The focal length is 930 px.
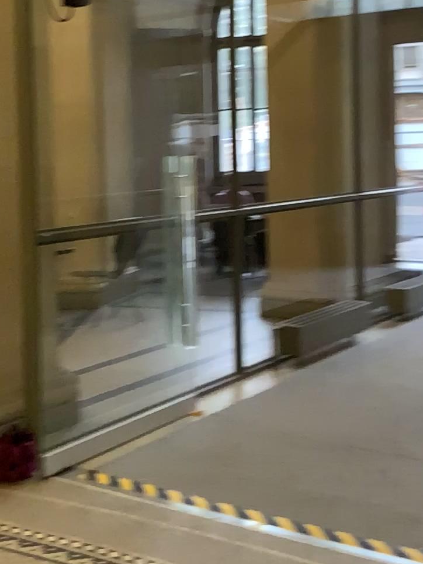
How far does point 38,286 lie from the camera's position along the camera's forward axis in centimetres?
475

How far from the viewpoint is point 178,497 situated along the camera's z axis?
4311mm

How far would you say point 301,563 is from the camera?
3.63 m

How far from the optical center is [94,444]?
5067mm

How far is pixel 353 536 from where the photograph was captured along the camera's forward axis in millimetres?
3882
